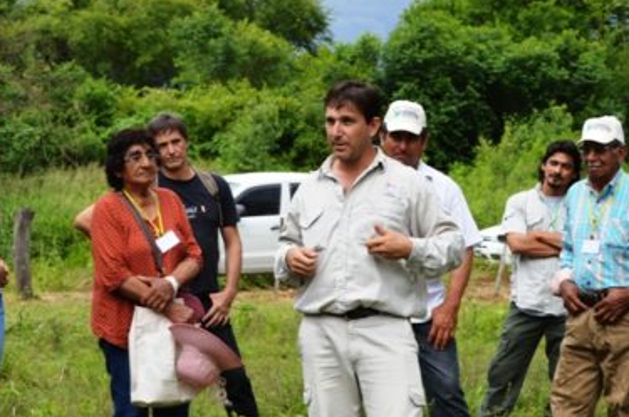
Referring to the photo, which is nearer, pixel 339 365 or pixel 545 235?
pixel 339 365

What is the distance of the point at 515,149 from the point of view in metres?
29.5

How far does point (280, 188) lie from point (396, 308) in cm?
1515

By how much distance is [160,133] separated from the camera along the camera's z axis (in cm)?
774

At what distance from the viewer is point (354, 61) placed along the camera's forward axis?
35761mm

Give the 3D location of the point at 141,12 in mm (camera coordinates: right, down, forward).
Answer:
(-5904, -6701, 51839)

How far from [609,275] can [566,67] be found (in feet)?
101

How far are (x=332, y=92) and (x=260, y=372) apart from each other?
5.51 m

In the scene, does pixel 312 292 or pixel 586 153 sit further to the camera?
pixel 586 153

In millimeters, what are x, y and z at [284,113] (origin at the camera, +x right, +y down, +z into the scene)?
(-667, -2108, 33426)

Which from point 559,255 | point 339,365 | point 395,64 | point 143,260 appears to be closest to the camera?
point 339,365

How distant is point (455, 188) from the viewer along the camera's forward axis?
7671 millimetres

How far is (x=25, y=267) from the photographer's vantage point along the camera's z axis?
1901 centimetres

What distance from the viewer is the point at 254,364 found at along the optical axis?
39.4 feet

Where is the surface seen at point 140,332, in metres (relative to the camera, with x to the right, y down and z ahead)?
(-0.81, 0.58, 7.03)

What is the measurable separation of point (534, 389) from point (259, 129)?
2224 centimetres

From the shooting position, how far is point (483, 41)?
35.9m

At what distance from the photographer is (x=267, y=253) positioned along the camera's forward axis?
20.5 meters

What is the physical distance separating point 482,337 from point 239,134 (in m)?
18.9

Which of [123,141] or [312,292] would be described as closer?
[312,292]

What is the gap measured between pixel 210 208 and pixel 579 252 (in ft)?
6.33

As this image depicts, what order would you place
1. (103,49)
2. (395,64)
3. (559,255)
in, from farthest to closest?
(103,49) > (395,64) > (559,255)

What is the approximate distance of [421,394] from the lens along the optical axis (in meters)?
5.94
